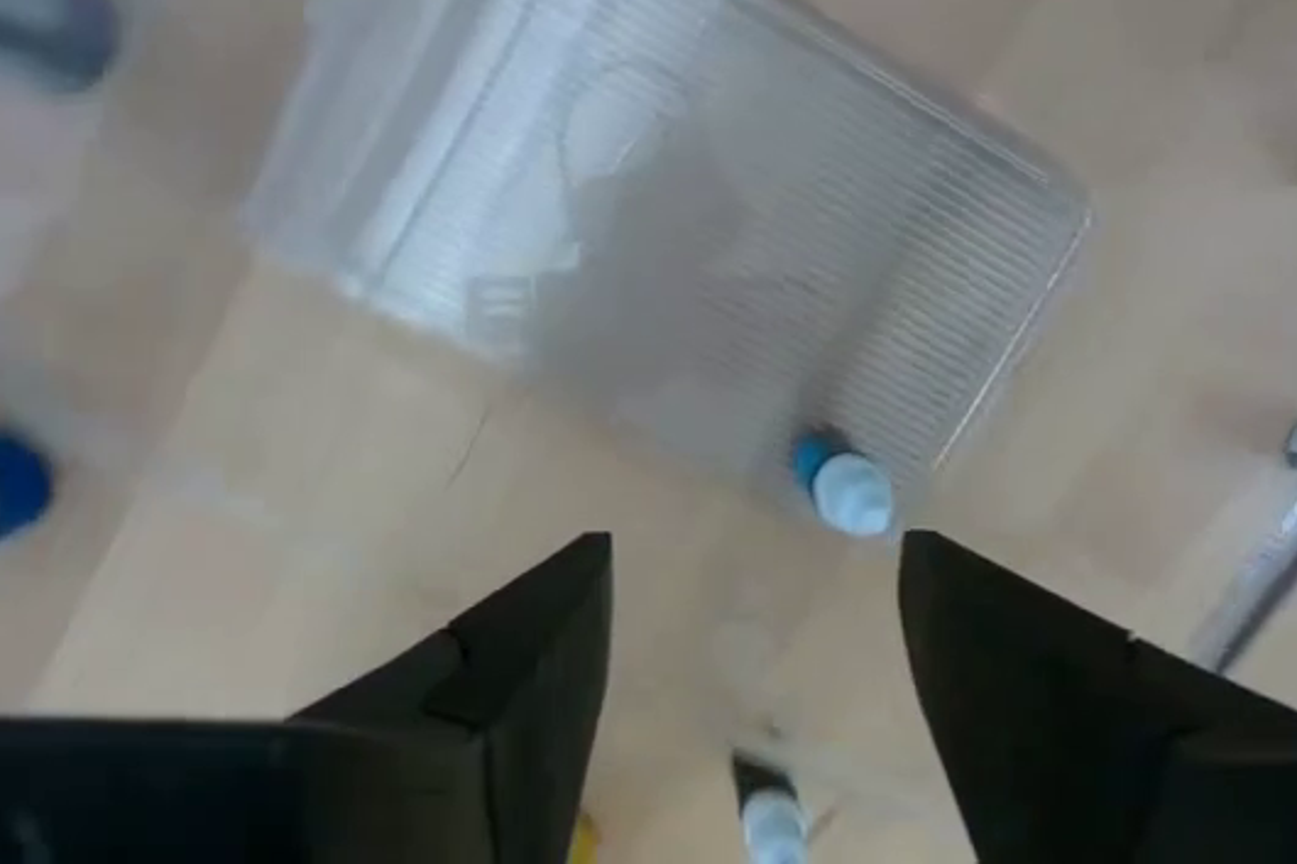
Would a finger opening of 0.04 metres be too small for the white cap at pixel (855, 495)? No
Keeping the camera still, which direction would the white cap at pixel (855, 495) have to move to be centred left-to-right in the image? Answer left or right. left
